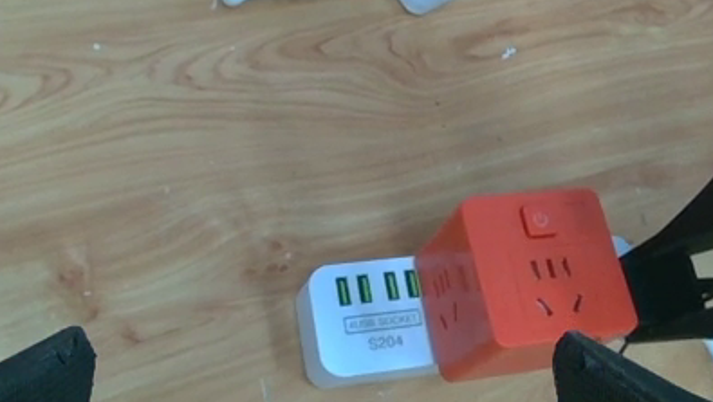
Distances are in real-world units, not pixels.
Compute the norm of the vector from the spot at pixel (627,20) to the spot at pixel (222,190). 27.6 centimetres
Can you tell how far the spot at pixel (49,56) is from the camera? 36.0 centimetres
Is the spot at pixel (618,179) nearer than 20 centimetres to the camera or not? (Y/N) N
